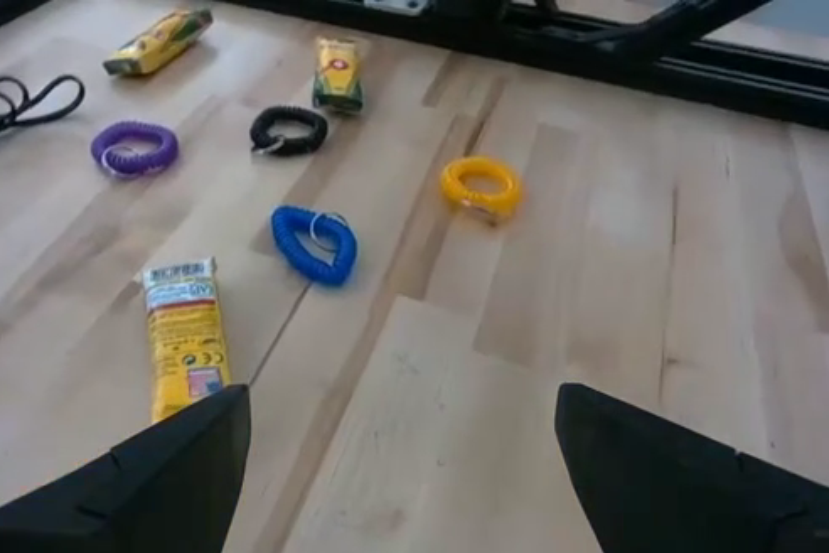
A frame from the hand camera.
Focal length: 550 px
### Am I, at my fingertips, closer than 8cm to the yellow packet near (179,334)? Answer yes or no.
No

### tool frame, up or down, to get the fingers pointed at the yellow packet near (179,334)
Down

